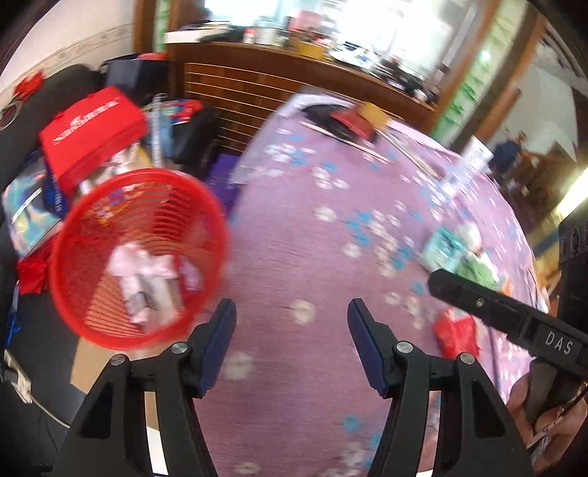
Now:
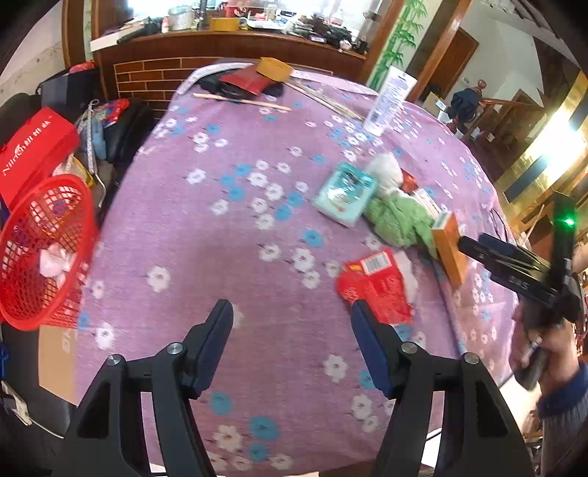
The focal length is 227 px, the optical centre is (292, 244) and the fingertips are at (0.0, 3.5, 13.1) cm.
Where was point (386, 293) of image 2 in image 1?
[462, 336]
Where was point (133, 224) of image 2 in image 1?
[272, 252]
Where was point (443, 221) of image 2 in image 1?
[503, 283]
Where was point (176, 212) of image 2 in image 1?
[314, 247]
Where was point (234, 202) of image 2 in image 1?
[363, 248]
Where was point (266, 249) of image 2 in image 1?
[390, 295]
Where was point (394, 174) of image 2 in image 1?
[475, 241]
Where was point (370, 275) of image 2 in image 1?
[455, 321]
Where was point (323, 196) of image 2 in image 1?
[429, 254]
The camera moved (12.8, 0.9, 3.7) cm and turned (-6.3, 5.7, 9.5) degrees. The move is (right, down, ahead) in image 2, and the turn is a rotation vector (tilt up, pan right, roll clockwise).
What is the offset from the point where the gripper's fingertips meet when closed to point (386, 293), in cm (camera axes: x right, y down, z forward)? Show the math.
Same point in image 1: (462, 336)
Lens distortion: too large to triangulate
Depth by eye ≈ 22.8 cm
Right of the camera ≈ 10.2 cm
Down from the camera ≈ 5.4 cm
Offset = (right, down, depth) − fingertips = (10.2, 5.4, 22.8) − (0.0, 3.5, 13.1) = (10.2, 1.9, 9.7) cm
Would closing now pinch that exact spot? no
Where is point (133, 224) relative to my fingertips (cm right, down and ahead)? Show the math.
Same point in image 1: (272, 252)
Lens distortion: too large to triangulate
Depth by eye ≈ 20.5 cm
Right of the camera ≈ -17.7 cm
Down from the camera ≈ -2.2 cm
Offset = (right, down, depth) − fingertips = (-17.7, -2.2, 20.5) − (0.0, 3.5, 13.1) = (-17.7, -5.7, 7.4) cm
Would closing now pinch that exact spot? no
